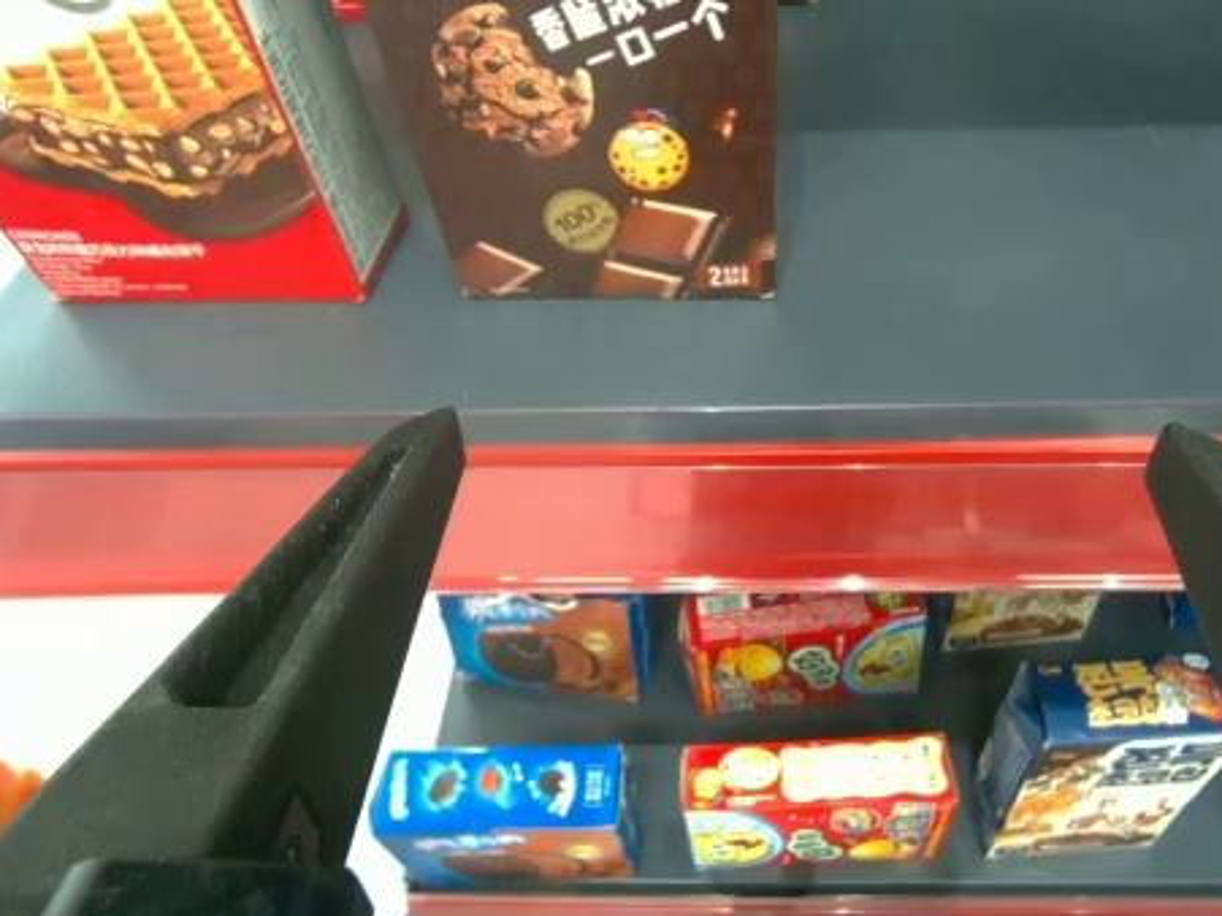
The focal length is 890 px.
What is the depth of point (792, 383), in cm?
21.6
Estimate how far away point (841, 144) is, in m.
0.283
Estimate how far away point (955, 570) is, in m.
0.222
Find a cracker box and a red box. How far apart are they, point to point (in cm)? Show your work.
Cracker box: at (846, 798), depth ≈ 45.4 cm
Red box: at (784, 651), depth ≈ 52.6 cm
Gap across the image ≈ 6.9 cm
Depth gap = 52.6 - 45.4 = 7.2 cm
Distance = √(gap across the image² + depth gap²) = √(6.9² + 7.2²) = 10.0 cm
